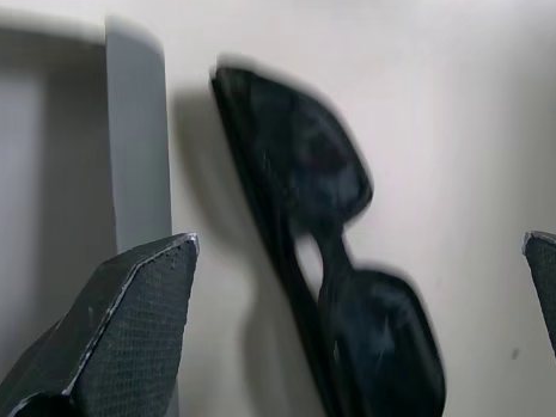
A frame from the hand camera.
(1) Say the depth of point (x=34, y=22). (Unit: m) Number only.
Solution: 0.154
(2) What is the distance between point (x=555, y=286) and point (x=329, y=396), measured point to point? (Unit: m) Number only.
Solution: 0.080
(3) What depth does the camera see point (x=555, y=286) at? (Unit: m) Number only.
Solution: 0.084
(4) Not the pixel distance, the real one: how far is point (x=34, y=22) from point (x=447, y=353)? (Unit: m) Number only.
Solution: 0.175
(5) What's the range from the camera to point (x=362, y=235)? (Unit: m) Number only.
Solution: 0.166
